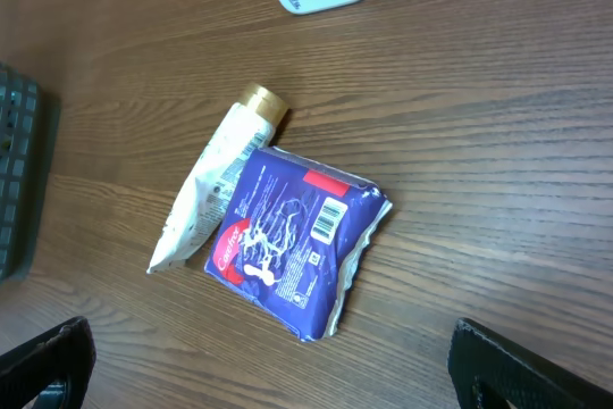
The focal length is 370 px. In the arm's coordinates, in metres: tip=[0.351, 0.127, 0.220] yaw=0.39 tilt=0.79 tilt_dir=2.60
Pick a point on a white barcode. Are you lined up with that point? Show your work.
White barcode: pixel (334, 209)
Spot straight below the gripper: (421, 292)
Gap right in the image ≈ -0.049 m
Gap up in the image ≈ 0.061 m
Image right, in the arm's axes = (cos(yaw), sin(yaw)) = (cos(0.39), sin(0.39)) = (0.925, 0.380)
Image up, in the arm's axes = (-sin(yaw), cos(yaw)) = (-0.380, 0.925)
Move = gap right * image right + gap up * image up = -0.049 * (0.925, 0.380) + 0.061 * (-0.380, 0.925) = (-0.069, 0.038) m
New position = tip + move = (0.351, 0.127) + (-0.069, 0.038) = (0.282, 0.165) m
Length of the move = sqrt((-0.069)^2 + 0.038^2) = 0.079 m
Lined up (within 0.02 m)? 0.079 >= 0.02, so no
